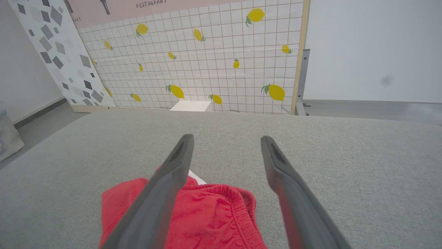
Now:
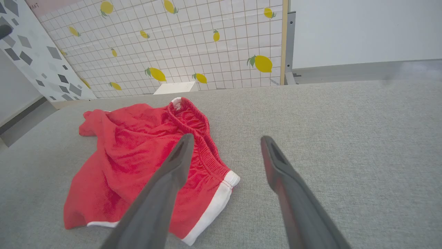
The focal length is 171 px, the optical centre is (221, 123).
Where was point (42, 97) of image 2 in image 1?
[63, 98]
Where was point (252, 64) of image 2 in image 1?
[266, 91]
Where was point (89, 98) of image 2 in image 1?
[109, 106]
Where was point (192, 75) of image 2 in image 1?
[209, 95]
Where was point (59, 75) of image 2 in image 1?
[85, 81]
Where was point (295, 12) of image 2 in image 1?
[309, 50]
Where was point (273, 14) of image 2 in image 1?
[290, 51]
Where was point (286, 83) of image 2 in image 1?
[296, 111]
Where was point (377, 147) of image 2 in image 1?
[381, 178]
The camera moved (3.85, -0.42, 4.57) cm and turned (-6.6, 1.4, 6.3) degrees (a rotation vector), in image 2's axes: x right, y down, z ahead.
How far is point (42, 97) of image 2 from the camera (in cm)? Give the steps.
Match in image 1: (63, 98)
Lens distortion: too large to triangulate
Depth ~ 161.4 cm
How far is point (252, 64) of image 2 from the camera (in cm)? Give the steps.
Match in image 1: (266, 91)
Lens distortion: small
Without the rotation = (266, 91) rotated by (6.6, -1.4, -6.3) degrees = (258, 66)
Shift in x = 258 - 252 = 6 px, too small to triangulate
Depth ~ 83.4 cm
